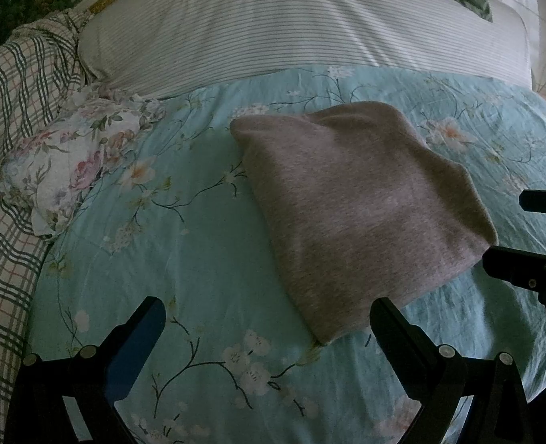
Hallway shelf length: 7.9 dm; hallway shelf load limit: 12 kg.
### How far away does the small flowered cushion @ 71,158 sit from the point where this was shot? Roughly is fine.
0.37 metres

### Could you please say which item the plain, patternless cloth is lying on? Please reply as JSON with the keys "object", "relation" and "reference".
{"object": "plain cloth", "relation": "on", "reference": "blue floral sheet"}

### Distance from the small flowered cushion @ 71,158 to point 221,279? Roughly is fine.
0.43 metres

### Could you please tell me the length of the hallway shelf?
The hallway shelf is 7.9 dm long.

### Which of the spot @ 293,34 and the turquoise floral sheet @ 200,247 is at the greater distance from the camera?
the spot @ 293,34

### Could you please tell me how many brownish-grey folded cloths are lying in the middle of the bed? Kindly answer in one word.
One

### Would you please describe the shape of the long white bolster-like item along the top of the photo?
It is long and rounded, like a wide pillow or bolster.

